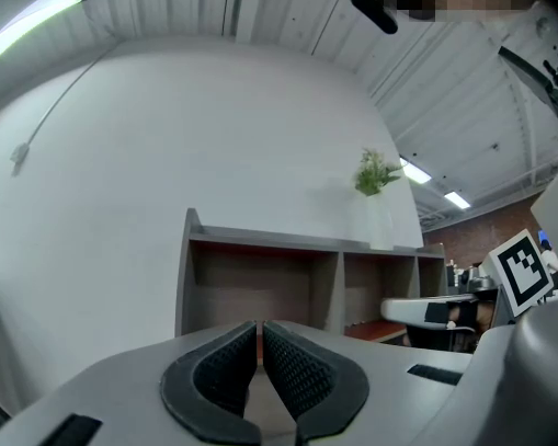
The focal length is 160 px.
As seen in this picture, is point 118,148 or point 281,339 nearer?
point 281,339

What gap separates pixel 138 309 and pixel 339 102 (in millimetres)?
1255

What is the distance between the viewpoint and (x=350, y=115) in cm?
81.9

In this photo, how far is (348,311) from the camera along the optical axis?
17.74 inches

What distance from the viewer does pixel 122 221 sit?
1.062 ft

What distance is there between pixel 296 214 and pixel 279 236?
0.305 feet

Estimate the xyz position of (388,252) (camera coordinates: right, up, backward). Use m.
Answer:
(0.286, -0.071, -0.395)

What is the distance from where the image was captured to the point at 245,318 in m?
0.35

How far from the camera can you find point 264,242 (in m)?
0.29

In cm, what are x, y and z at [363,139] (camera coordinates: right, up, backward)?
(43.0, 42.1, -77.3)

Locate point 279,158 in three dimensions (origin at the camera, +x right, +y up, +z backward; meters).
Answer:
(0.003, 0.217, -0.545)

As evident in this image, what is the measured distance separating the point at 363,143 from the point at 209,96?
0.72 meters

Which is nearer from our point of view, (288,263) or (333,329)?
(333,329)

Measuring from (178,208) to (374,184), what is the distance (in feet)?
1.84

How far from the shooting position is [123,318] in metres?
0.26

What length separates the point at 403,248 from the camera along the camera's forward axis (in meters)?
0.61

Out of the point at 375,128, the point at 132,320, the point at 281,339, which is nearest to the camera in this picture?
the point at 281,339

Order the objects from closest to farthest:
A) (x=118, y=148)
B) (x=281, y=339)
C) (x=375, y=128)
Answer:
(x=281, y=339) < (x=118, y=148) < (x=375, y=128)

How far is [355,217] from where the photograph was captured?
57.7 cm

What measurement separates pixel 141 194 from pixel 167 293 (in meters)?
0.28

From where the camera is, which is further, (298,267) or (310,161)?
(310,161)

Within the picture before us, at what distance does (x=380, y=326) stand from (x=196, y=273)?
21.34 inches

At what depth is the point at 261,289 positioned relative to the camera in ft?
1.28
